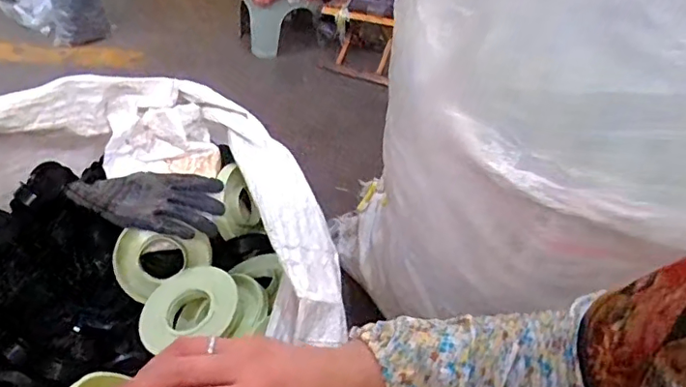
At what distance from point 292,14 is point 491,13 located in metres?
1.99

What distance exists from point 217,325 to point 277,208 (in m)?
0.16

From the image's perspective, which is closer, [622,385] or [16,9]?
[622,385]

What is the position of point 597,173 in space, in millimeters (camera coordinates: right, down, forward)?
(231, -18, 503)

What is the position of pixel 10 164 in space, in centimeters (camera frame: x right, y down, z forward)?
(-54.1, -4.6, 84.9)

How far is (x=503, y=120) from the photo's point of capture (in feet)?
1.70

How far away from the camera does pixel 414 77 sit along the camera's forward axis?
2.047 ft

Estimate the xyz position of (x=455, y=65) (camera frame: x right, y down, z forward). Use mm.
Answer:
(118, -135, 571)

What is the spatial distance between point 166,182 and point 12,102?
0.706ft

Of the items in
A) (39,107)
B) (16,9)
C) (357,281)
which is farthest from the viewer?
(16,9)

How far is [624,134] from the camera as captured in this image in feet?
1.55

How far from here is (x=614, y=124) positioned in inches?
18.21

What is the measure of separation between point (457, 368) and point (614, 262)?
23.8 centimetres

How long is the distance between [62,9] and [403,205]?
2096mm

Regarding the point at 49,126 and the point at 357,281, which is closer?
the point at 49,126

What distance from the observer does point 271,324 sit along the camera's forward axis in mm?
648

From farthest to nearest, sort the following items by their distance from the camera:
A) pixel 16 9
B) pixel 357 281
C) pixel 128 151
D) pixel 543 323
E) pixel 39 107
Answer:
pixel 16 9, pixel 357 281, pixel 128 151, pixel 39 107, pixel 543 323

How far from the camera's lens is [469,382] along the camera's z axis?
0.38 m

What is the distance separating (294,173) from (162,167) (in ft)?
0.75

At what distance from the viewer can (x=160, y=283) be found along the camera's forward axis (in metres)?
0.74

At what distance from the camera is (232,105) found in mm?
837

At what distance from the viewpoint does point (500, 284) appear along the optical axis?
2.074ft

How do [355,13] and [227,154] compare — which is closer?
[227,154]
